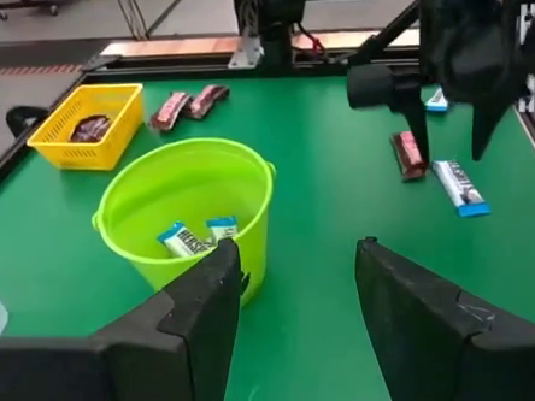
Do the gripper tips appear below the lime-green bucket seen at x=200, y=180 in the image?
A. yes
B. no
A
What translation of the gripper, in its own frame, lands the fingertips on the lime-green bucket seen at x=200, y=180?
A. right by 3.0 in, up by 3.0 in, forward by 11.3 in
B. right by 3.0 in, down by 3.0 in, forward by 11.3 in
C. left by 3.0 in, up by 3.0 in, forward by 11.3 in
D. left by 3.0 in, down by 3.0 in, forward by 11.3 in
D
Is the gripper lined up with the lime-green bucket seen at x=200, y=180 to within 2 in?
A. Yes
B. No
B
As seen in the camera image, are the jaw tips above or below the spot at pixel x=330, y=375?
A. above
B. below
A
